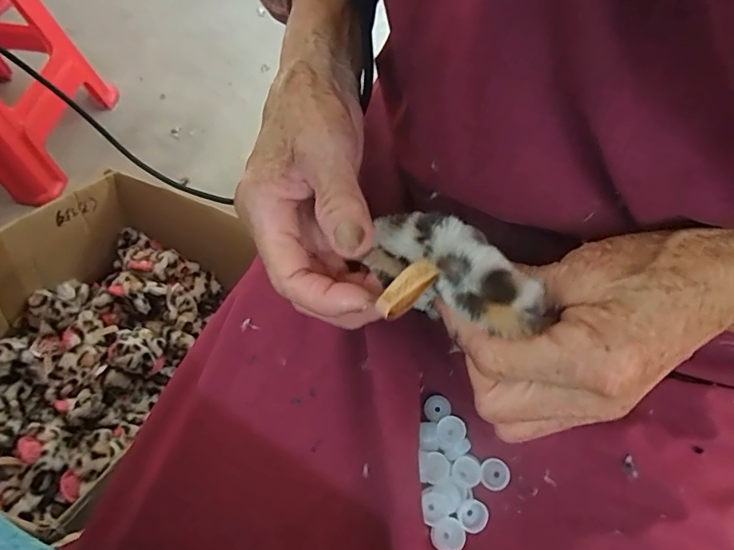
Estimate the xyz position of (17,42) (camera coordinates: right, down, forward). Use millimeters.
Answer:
(-794, -528, 1148)

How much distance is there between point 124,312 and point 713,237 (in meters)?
0.861

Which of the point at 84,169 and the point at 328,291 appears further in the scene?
the point at 84,169

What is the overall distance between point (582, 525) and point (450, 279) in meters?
0.158

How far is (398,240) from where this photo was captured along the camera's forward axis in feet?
0.754

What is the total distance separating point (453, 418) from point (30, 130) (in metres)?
1.126

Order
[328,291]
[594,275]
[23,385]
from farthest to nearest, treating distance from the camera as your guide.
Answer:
[23,385] > [328,291] > [594,275]

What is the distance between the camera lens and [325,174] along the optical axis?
229 millimetres

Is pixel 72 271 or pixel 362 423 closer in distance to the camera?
pixel 362 423

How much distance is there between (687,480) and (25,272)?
0.879 m

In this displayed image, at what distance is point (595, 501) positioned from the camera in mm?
262

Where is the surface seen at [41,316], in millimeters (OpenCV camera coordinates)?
(-517, 66, 802)

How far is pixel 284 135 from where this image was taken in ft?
0.775

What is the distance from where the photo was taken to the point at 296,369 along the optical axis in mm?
299

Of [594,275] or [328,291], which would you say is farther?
[328,291]

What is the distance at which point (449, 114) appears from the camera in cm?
23.0

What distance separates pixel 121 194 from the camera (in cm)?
89.3

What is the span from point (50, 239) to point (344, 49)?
72.9 centimetres

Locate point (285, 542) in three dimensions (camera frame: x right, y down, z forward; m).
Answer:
(-0.042, 0.139, 0.262)

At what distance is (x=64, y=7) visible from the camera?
1.495m

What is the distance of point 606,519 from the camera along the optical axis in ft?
0.837

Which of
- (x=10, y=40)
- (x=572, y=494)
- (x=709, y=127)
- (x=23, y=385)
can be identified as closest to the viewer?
(x=709, y=127)

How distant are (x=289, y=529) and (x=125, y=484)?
0.096 m
